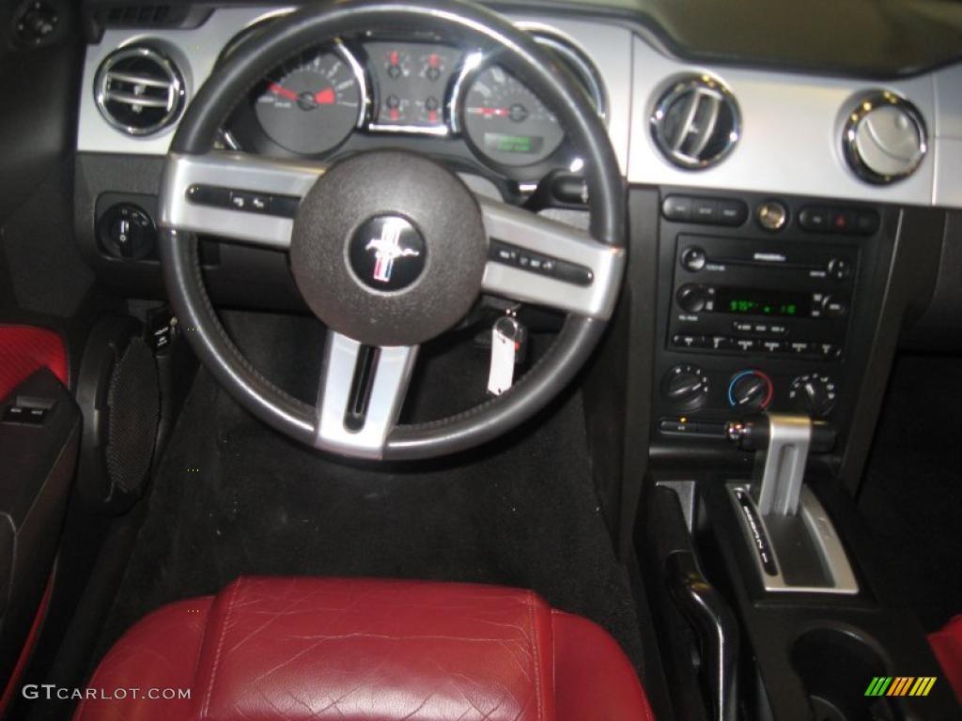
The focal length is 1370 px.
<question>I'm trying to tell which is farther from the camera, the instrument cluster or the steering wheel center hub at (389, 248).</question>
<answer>The instrument cluster.</answer>
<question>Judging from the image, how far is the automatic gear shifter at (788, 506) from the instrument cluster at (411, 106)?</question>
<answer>2 feet.</answer>
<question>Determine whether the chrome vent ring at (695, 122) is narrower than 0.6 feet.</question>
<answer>Yes.</answer>
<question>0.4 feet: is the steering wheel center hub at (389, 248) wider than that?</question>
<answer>Yes.</answer>
